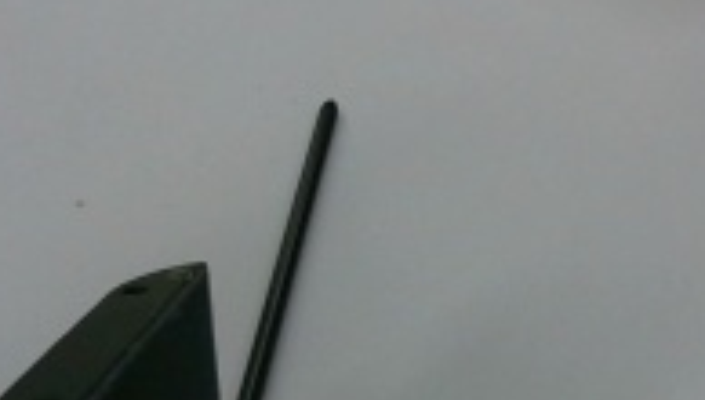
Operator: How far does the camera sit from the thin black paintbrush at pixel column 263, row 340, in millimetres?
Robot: 200
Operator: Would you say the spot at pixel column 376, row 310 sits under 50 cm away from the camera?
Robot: Yes
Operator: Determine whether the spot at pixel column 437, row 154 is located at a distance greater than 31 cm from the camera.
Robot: No
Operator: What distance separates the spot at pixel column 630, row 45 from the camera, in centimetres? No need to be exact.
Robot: 25
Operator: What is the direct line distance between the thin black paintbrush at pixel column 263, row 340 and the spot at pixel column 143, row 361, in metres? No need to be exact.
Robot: 0.12
